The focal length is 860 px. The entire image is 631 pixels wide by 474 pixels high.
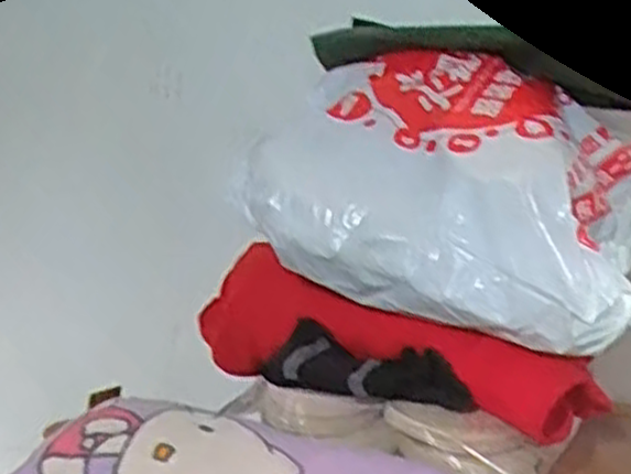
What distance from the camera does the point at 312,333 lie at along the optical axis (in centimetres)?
68.0

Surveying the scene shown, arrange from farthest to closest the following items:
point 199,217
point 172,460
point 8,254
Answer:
point 199,217 > point 8,254 > point 172,460

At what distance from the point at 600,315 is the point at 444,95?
0.223m

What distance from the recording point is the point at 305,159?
0.657m

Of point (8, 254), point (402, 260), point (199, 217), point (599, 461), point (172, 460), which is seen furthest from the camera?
point (199, 217)

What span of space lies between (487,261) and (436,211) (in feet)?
0.177

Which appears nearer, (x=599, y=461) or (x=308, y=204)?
(x=308, y=204)

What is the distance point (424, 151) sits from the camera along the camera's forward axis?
651 millimetres

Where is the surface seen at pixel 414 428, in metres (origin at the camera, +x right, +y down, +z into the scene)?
(0.070, 0.135, 0.610)

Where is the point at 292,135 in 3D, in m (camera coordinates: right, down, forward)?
(-0.018, -0.080, 0.680)

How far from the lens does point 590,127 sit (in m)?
0.730

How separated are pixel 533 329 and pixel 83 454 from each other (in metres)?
0.309

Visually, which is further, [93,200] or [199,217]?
[199,217]

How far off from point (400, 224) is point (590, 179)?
14.4 centimetres

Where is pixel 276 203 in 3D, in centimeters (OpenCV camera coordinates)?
(-2.9, -2.6, 65.8)

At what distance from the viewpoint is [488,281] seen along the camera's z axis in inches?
23.49

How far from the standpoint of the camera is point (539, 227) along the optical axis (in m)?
0.595

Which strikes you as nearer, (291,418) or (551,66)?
(291,418)

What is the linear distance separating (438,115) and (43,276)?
2.248 ft

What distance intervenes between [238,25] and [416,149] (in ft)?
1.264

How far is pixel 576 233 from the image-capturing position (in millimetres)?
585

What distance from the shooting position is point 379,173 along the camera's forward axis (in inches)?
25.51

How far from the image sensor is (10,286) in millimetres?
1114
